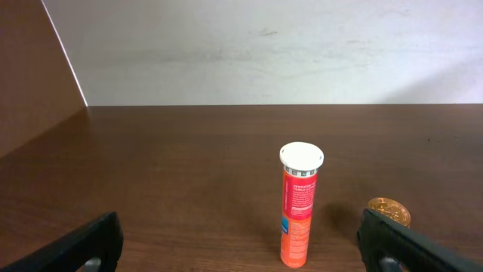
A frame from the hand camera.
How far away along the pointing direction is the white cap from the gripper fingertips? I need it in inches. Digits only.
3.6
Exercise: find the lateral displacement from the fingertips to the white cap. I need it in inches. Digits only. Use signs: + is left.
-1.8
